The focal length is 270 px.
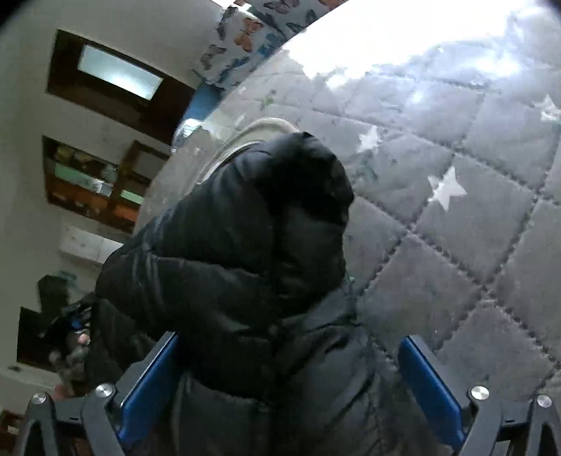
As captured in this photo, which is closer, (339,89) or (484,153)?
(484,153)

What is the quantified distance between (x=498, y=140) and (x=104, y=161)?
3.057m

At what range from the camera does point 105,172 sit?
245.3 cm

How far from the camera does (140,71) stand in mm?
1641

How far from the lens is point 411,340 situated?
80 millimetres

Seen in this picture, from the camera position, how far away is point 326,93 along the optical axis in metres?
0.209

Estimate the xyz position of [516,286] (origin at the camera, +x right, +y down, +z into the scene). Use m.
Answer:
(0.085, 0.018, 0.066)

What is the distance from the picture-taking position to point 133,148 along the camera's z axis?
2188 millimetres

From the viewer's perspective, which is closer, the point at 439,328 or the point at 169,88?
the point at 439,328

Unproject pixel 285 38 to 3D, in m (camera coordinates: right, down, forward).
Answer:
(0.017, -1.000, 1.141)

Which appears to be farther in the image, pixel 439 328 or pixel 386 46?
pixel 386 46

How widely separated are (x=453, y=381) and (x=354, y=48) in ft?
0.868

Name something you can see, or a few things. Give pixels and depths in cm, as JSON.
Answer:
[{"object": "dark doorway", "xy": [116, 77], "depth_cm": 165.9}]

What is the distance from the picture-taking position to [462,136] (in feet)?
0.349

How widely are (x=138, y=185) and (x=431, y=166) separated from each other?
3094mm

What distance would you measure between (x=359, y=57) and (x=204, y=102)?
1380 millimetres

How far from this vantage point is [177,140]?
128.3cm

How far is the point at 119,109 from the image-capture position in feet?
6.235
